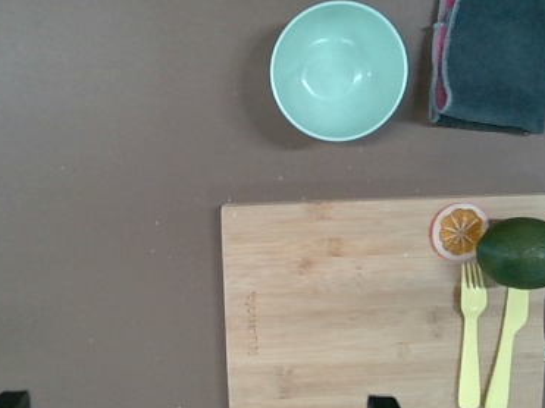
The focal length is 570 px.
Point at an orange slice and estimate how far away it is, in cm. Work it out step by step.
Location: (459, 228)
Opposite edges: (445, 258), (469, 204)
Size in pixels = sqrt((469 - 445)^2 + (258 - 204)^2) = 59 px
Real size ≈ 5.7 cm
Depth = focal length * real size / size in pixels = 570 * 5.7 / 59 = 55.1 cm
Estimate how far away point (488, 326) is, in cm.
57.3
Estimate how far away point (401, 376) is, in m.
0.585
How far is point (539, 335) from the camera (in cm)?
57.9
